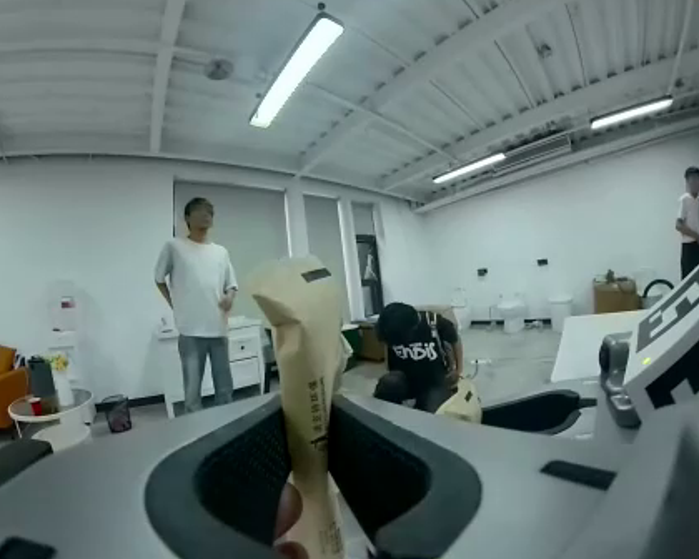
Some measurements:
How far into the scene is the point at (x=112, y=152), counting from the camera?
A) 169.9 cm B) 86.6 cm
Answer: A) 169.9 cm
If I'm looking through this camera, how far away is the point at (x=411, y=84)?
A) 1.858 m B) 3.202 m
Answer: A) 1.858 m
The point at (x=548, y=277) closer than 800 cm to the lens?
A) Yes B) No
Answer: A) Yes
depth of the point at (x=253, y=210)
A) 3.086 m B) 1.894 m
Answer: A) 3.086 m
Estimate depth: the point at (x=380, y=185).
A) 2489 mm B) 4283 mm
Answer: B) 4283 mm
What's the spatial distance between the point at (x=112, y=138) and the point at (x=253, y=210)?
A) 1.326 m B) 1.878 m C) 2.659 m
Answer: B) 1.878 m
